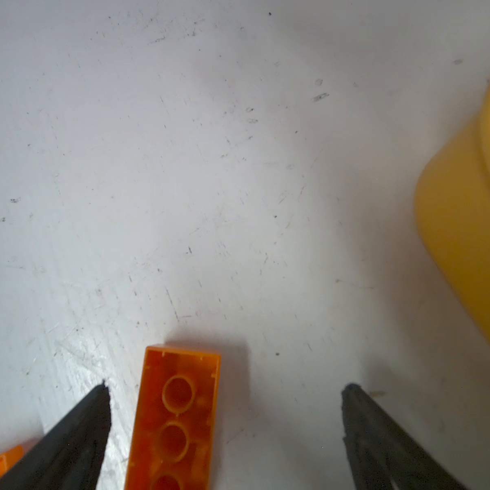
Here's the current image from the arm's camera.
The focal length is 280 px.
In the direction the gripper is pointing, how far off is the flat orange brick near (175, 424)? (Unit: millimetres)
5 mm
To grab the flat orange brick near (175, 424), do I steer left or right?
left
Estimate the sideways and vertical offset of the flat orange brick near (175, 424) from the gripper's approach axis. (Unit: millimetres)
left by 19 mm and down by 22 mm
